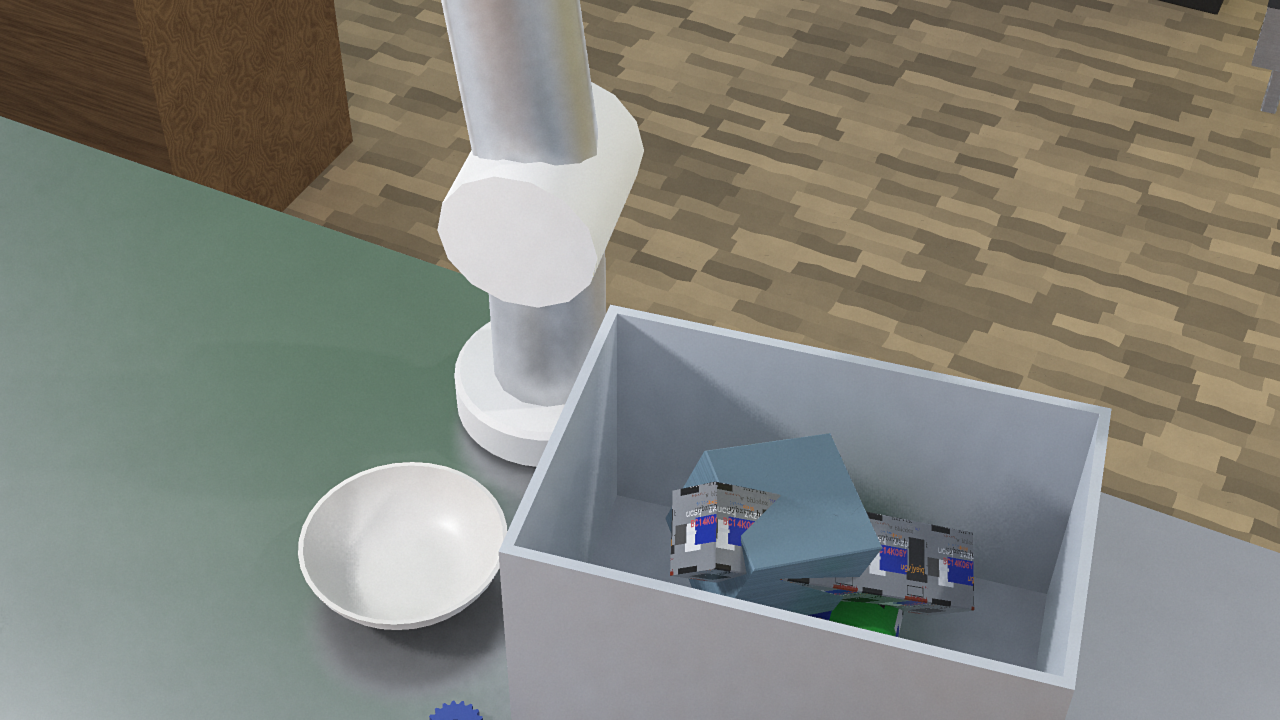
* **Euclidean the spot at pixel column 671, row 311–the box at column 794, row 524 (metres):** 1.58
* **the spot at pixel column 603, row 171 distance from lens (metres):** 1.04
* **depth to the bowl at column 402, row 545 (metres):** 1.10
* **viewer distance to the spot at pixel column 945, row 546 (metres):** 1.00
